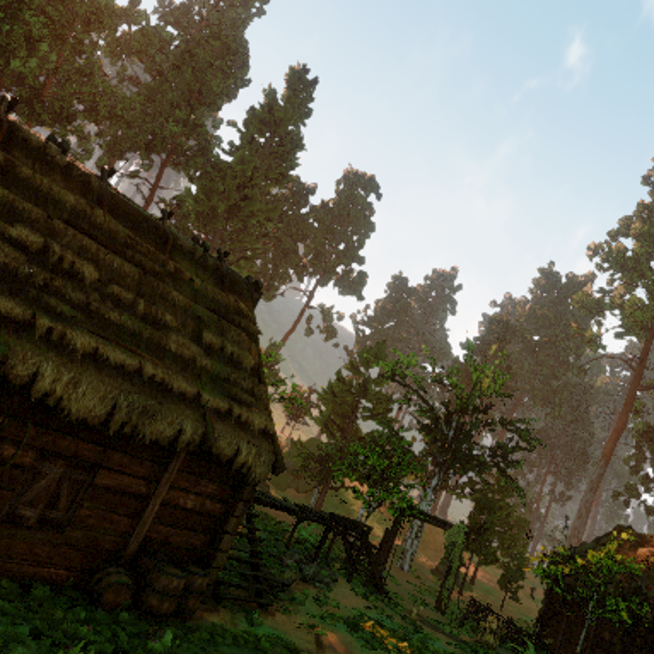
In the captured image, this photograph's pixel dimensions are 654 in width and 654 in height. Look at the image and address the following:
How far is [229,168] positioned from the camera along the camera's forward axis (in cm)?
5142

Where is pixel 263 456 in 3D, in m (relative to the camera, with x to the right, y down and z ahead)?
(-1.36, 2.97, 12.74)

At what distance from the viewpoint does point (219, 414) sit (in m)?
12.4

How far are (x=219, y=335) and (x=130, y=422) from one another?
3.93 meters

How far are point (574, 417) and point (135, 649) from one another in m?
66.7

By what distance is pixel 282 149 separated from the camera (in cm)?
5348

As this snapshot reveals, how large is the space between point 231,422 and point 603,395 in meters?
72.4

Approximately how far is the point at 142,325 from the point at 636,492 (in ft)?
182

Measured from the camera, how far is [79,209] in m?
12.5

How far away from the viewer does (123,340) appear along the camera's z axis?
452 inches

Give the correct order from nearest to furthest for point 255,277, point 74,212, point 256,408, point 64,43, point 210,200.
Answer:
1. point 74,212
2. point 256,408
3. point 64,43
4. point 210,200
5. point 255,277

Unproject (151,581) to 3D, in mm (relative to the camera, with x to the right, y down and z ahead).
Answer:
(-3163, 4697, 10545)

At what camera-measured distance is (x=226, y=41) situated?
5084cm

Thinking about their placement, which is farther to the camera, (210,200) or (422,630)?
(210,200)

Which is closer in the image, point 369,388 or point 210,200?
point 369,388

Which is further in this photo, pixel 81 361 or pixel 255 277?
pixel 255 277

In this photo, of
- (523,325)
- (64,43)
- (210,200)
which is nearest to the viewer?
(64,43)

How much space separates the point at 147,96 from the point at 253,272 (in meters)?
17.2

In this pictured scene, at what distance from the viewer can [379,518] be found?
47316 millimetres

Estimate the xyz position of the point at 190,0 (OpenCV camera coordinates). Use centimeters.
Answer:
(-1323, -3261, 5734)

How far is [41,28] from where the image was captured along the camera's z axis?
34701 millimetres

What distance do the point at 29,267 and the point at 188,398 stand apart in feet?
12.4

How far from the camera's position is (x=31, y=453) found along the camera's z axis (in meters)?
9.96
